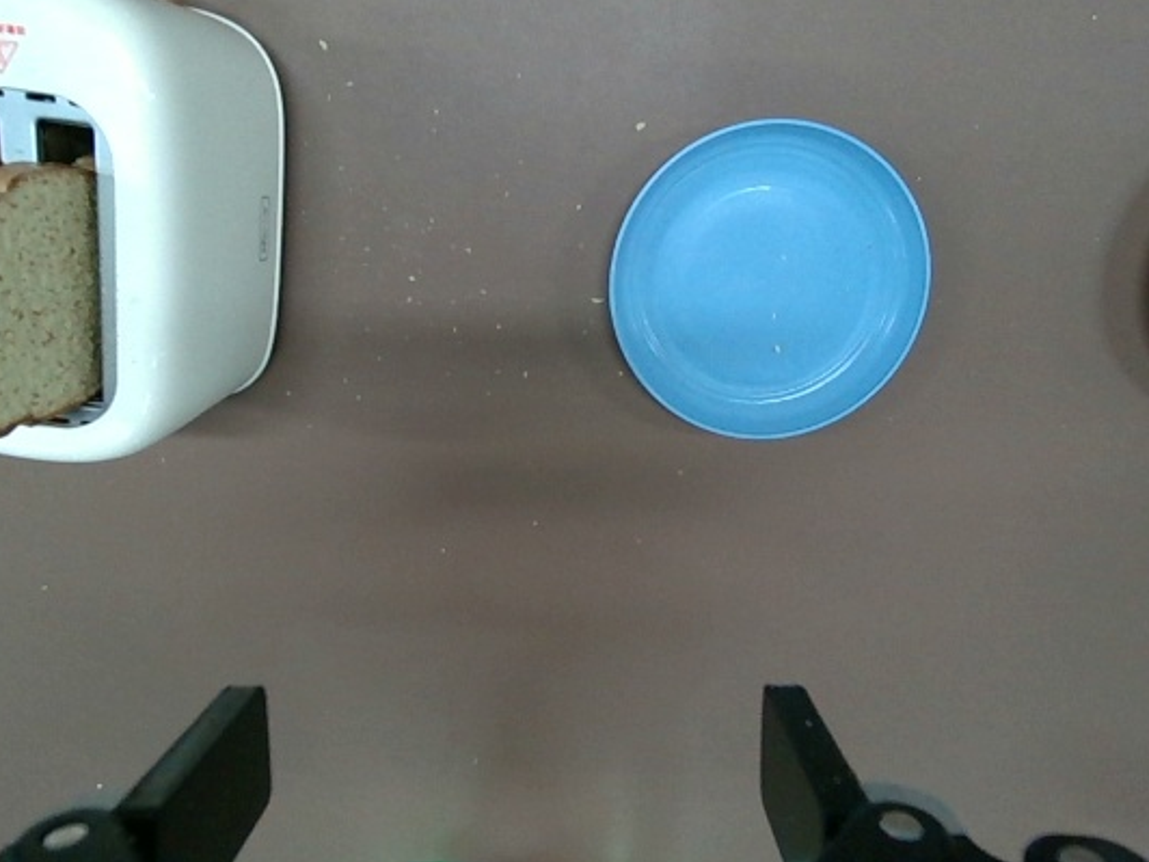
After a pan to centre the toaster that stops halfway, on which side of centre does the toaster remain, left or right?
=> left
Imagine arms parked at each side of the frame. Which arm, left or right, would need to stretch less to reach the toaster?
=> left
